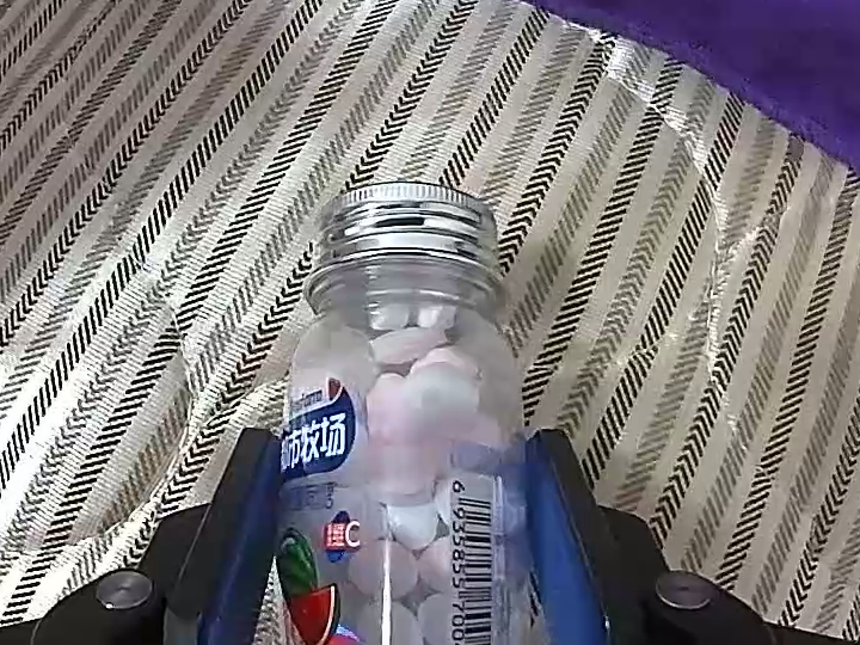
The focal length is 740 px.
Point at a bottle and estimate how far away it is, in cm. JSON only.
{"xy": [404, 644], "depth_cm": 8.6}
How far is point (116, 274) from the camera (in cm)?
13.7
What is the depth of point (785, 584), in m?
0.113
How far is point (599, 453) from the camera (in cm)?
12.4
